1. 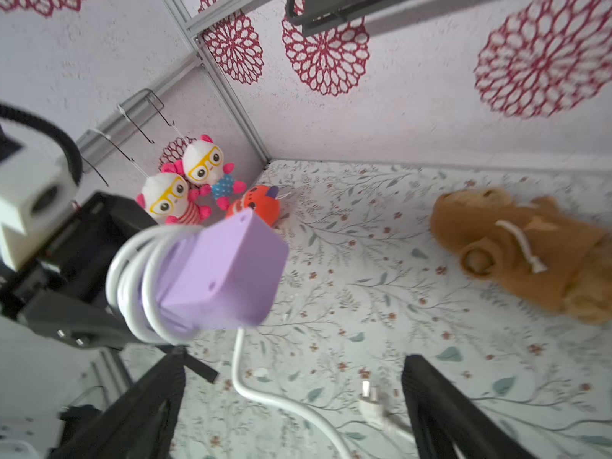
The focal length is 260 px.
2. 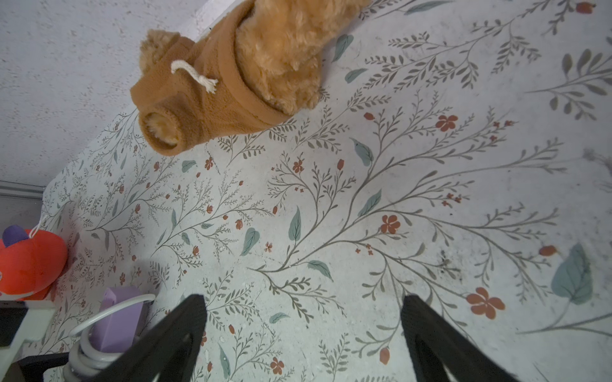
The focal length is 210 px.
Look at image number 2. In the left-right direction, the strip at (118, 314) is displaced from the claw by 23.0cm left.
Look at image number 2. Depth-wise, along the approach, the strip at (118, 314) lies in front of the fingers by 10.5cm.
